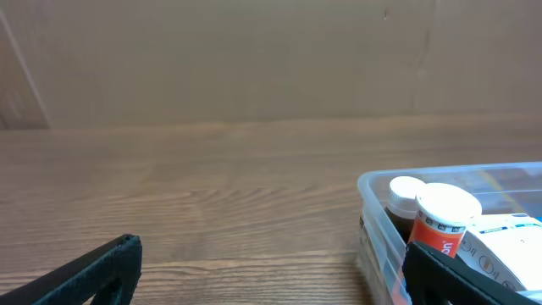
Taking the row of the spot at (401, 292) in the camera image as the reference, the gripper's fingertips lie above it.
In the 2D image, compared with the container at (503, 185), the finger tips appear lower.
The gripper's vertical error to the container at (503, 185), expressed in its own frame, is 8.1 cm down.
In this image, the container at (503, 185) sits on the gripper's right.
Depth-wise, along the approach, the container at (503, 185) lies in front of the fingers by 16.8 cm.
